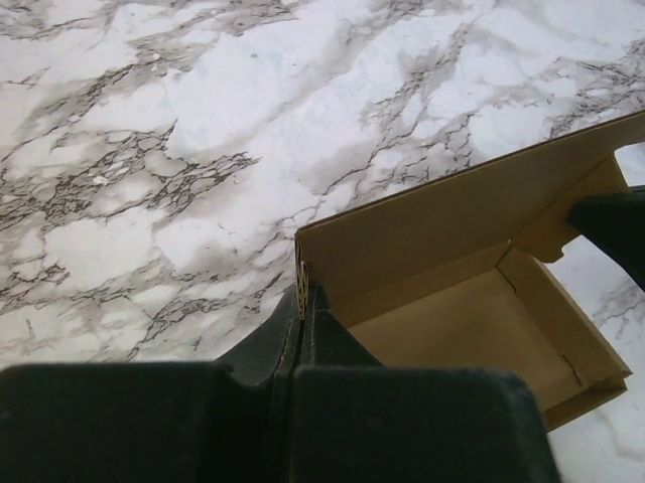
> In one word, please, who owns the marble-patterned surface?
Unknown
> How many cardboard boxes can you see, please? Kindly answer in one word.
One
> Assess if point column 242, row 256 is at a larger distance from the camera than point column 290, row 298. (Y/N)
Y
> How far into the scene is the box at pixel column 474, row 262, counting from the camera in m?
Maybe 0.207m.
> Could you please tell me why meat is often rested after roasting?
To keep it juicy
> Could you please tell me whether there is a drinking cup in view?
No, there is no drinking cup in view.
